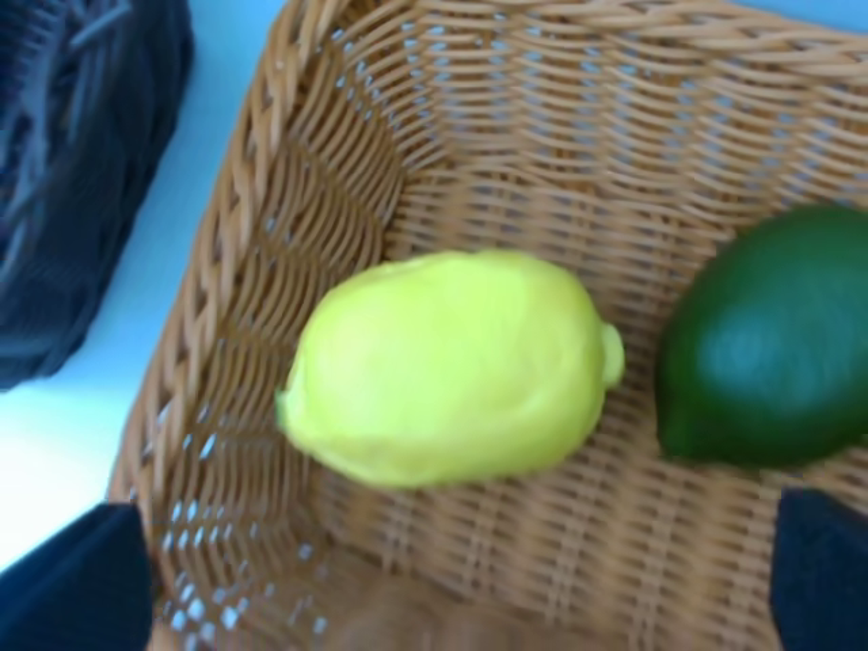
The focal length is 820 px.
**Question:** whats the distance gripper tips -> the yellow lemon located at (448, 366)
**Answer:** Estimated at 6.9 centimeters.

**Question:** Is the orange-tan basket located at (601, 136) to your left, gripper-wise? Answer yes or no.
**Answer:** no

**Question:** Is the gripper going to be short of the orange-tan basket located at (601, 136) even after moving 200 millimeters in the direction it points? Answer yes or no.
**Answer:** no

